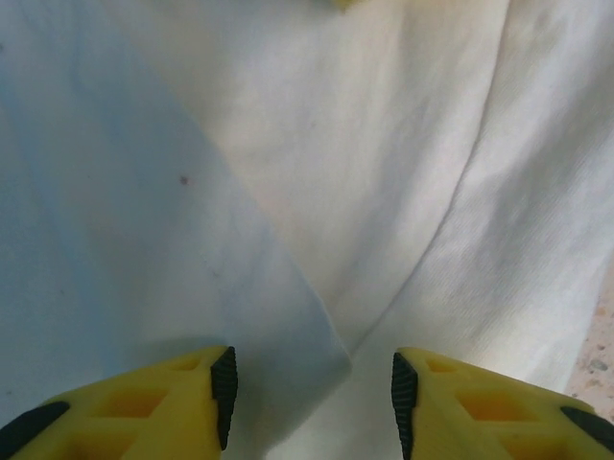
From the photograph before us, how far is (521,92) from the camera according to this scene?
0.102 m

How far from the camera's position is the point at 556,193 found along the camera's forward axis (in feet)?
0.341

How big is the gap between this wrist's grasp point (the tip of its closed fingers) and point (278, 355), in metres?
0.020

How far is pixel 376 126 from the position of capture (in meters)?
0.104

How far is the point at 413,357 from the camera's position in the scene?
8.1 cm

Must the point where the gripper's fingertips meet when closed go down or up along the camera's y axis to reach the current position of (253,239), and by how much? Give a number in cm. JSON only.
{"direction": "up", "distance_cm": 3.1}

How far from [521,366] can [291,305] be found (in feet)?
0.227

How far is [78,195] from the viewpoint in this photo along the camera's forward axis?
0.110m

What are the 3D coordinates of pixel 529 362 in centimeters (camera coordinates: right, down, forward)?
(6.5, 3.9, 10.7)

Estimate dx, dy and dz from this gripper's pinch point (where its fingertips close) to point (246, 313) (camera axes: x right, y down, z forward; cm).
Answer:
(-1.9, -0.9, 1.7)

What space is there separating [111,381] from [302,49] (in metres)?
0.093

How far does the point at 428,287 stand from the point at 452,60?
2.51 inches

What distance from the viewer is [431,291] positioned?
0.107 meters

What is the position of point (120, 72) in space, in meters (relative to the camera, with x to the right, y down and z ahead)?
(-0.054, -0.045, 0.106)

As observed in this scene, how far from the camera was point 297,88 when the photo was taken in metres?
0.104

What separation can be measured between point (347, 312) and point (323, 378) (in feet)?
0.070

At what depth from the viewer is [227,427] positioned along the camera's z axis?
0.088 meters

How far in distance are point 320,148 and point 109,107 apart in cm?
6.2

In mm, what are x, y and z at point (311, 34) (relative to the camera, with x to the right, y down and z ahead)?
(1, -54, 103)

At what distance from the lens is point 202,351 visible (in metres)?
0.085

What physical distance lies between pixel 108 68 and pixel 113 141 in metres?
0.021

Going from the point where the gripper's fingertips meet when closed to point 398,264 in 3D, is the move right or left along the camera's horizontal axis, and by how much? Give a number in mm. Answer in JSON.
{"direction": "right", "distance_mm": 25}
